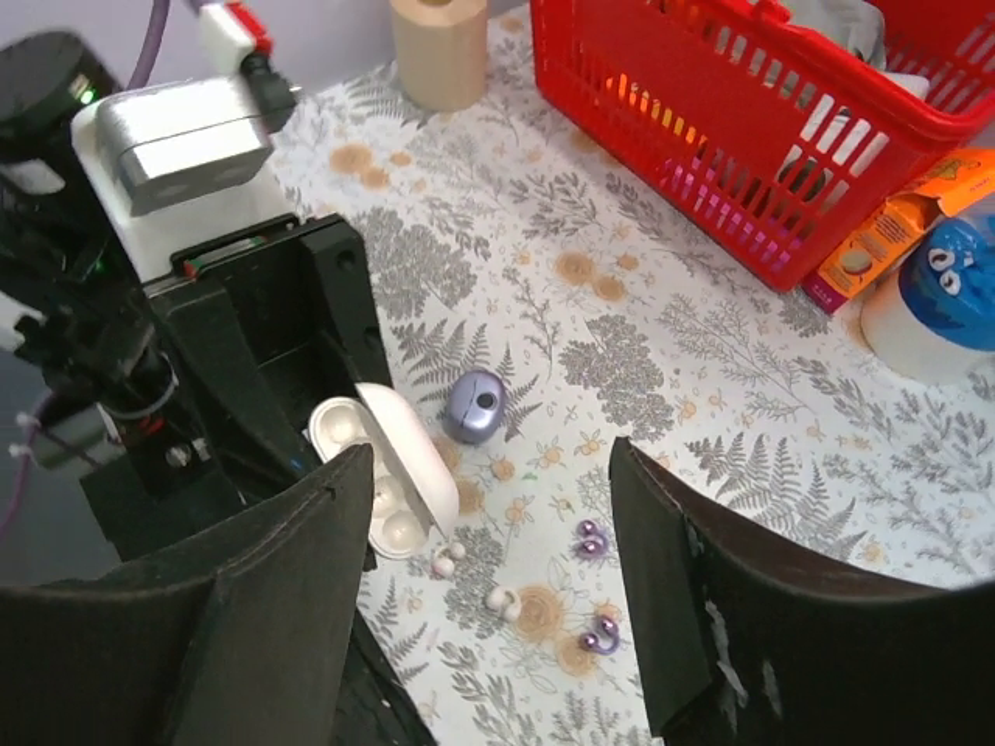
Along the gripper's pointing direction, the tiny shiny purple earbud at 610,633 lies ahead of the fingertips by 2.5in.
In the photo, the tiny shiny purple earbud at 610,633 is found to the right of the gripper.
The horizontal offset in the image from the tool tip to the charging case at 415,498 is 1.1in to the left.
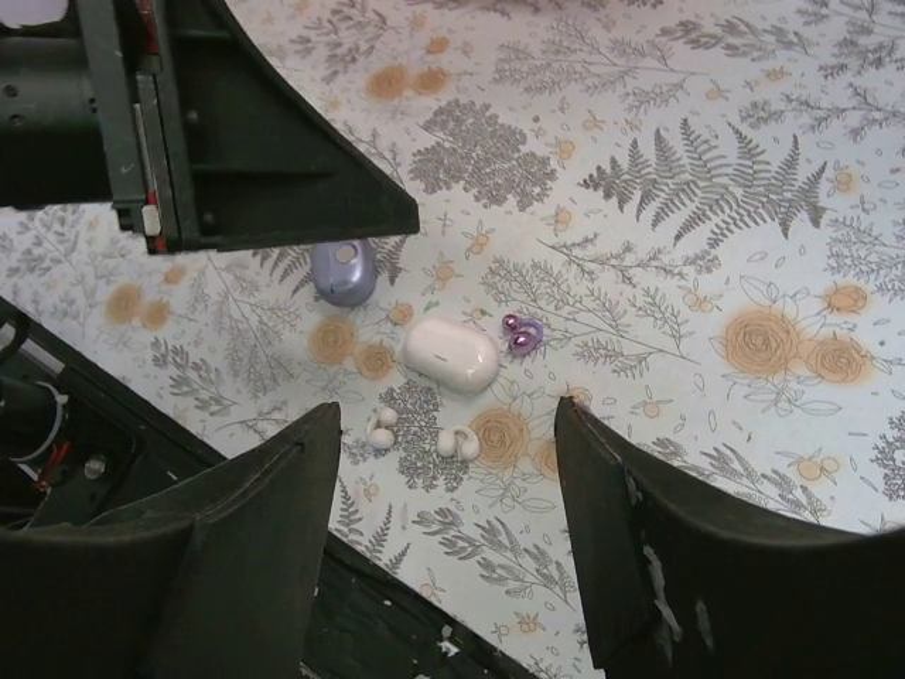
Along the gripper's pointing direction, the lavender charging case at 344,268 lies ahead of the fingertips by 8.7in.
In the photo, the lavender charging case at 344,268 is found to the left of the gripper.
